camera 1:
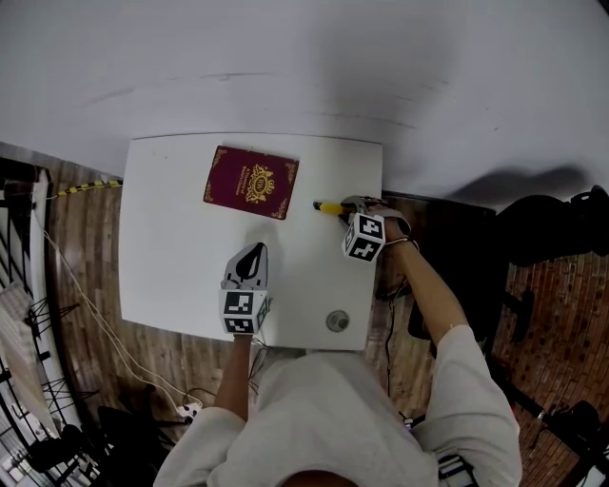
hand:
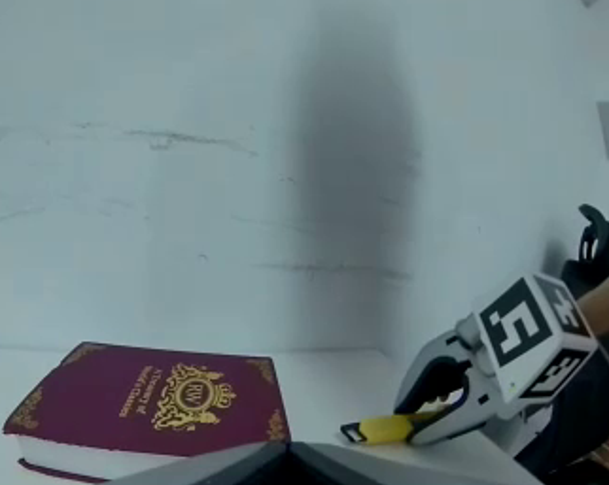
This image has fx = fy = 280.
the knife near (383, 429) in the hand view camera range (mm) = 242
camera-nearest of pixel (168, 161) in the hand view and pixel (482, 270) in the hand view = pixel (168, 161) in the hand view
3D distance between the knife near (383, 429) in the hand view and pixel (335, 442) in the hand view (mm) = 50
